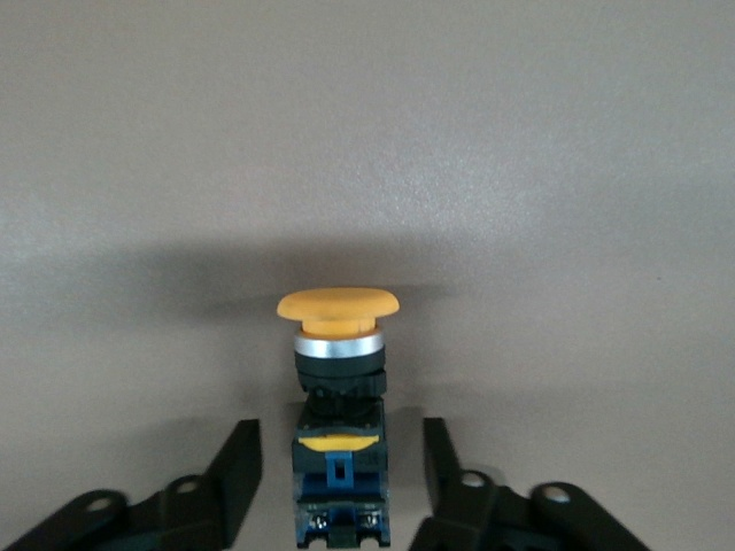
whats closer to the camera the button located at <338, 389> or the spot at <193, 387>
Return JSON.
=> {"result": "button located at <338, 389>"}
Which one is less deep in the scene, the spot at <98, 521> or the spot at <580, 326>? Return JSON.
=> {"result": "spot at <98, 521>"}
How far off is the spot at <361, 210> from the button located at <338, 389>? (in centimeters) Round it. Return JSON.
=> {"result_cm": 6}
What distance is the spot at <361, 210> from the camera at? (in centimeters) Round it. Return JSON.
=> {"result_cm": 16}
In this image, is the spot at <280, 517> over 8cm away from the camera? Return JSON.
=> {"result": true}
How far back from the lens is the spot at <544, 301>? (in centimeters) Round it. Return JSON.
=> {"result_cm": 16}
